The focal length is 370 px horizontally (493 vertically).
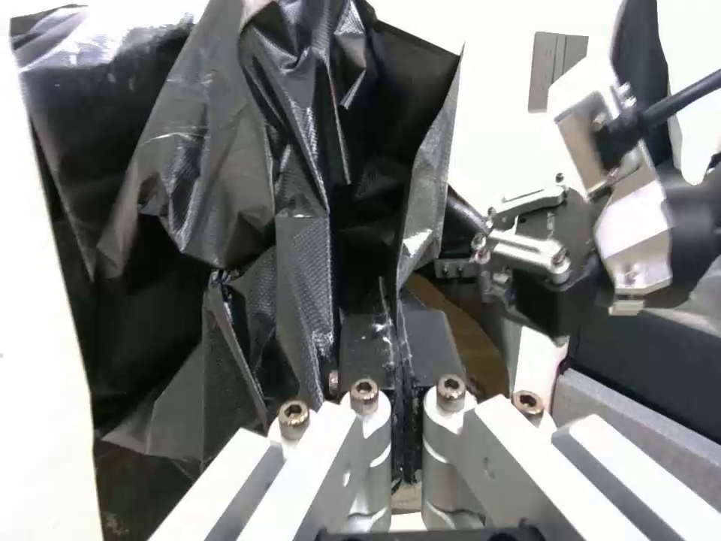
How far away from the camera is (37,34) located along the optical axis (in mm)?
216

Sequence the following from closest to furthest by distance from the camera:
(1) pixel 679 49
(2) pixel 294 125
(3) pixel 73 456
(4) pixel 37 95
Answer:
(2) pixel 294 125
(4) pixel 37 95
(3) pixel 73 456
(1) pixel 679 49

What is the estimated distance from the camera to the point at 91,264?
25.5 centimetres

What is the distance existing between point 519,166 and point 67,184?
62.9cm

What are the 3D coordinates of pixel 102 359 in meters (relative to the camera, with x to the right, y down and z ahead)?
(-0.193, 0.046, 0.273)

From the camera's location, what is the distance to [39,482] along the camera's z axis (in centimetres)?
29.0

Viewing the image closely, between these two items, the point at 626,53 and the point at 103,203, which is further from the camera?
the point at 626,53

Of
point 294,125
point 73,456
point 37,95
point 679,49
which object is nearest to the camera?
point 294,125

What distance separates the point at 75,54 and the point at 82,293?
0.126 meters

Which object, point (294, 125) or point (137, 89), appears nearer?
point (294, 125)

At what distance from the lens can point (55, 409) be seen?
0.285 meters

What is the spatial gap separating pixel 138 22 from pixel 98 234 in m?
0.109

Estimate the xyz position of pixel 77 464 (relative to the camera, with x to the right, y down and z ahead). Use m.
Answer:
(-0.236, 0.117, 0.303)

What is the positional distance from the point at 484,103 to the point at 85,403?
55.8 cm

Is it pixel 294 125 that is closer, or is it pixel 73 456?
pixel 294 125

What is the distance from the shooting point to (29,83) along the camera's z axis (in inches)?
8.09

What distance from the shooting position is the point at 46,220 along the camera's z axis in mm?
252

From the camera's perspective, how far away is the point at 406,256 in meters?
0.135

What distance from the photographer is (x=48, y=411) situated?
11.10 inches

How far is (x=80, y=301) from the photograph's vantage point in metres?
0.270

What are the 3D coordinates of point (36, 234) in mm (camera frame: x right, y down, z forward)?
(-224, -23, 251)

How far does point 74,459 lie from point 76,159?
0.193 meters

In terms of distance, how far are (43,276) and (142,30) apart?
0.150 m
